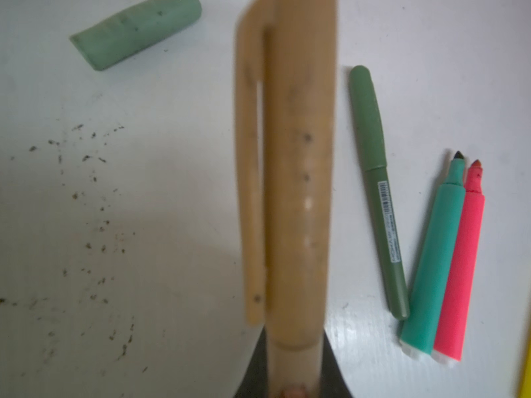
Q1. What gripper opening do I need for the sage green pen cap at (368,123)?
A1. 1.5 cm.

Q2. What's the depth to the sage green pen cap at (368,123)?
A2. 12.9 cm.

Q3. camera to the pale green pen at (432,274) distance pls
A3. 12.9 cm.

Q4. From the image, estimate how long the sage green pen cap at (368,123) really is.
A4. 5.9 cm.

